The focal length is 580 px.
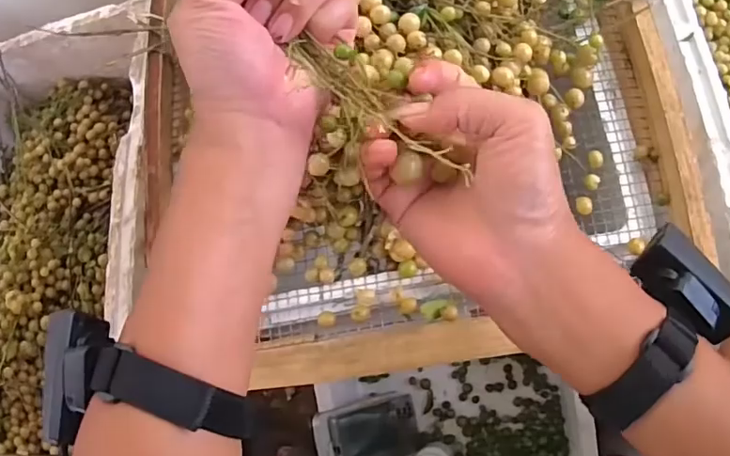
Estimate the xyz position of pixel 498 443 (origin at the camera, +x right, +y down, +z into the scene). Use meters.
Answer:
(0.166, 0.269, 0.676)

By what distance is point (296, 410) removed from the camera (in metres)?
0.731

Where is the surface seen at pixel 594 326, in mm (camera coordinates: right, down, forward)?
(106, 44, 250)

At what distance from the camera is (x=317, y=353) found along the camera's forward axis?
430 millimetres

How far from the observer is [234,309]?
0.256 m

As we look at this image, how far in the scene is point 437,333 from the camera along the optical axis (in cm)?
42.3

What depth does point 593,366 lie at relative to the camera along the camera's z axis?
0.824ft

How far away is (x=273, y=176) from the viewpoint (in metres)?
0.277

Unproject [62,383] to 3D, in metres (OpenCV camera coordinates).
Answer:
(-0.148, 0.072, 0.246)

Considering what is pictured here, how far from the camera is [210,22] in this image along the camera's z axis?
261 mm

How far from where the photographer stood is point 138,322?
0.792 ft

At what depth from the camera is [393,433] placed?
72.0 cm
